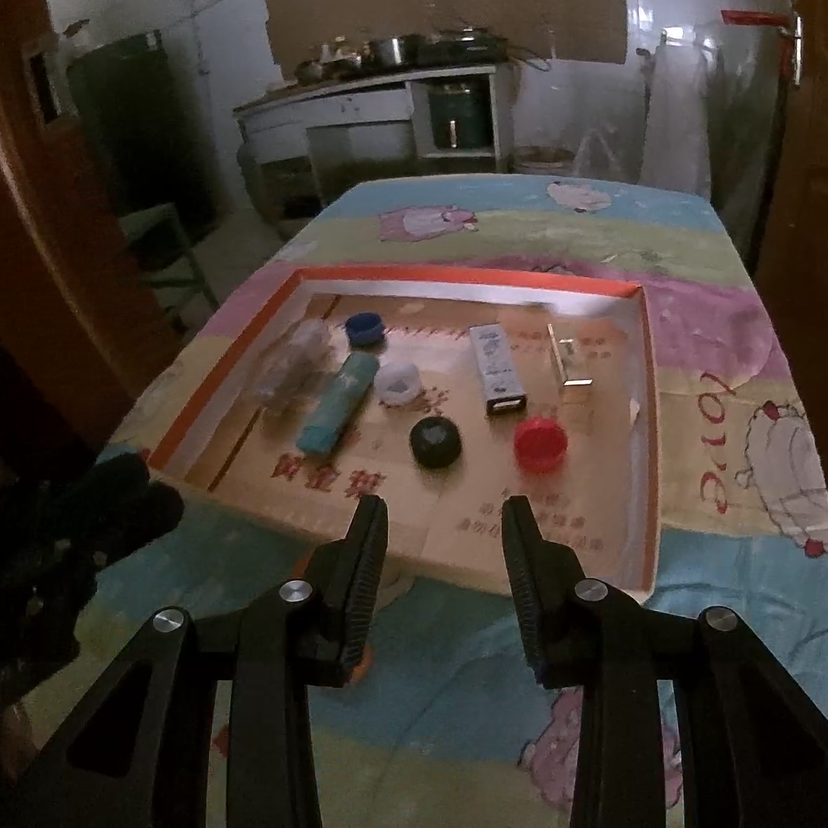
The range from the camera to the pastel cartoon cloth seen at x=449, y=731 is 15.0 centimeters.
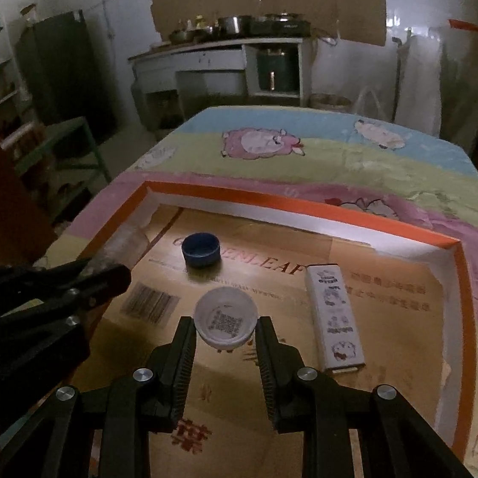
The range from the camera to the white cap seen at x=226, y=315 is 12.1 centimeters.
